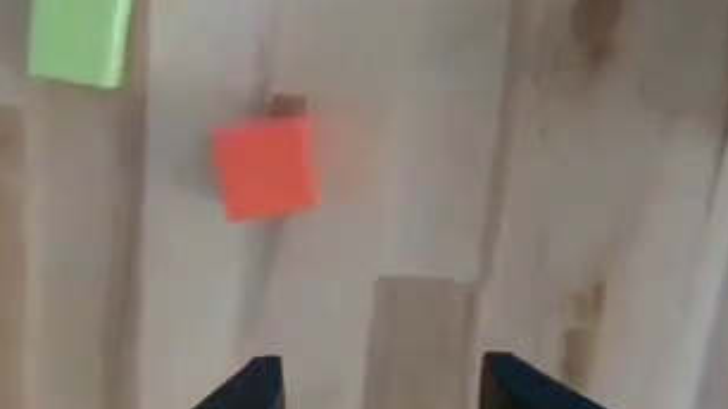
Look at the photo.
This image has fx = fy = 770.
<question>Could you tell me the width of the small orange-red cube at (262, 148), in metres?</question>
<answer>0.032 m</answer>
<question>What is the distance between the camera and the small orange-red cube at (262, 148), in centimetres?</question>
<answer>25.0 cm</answer>
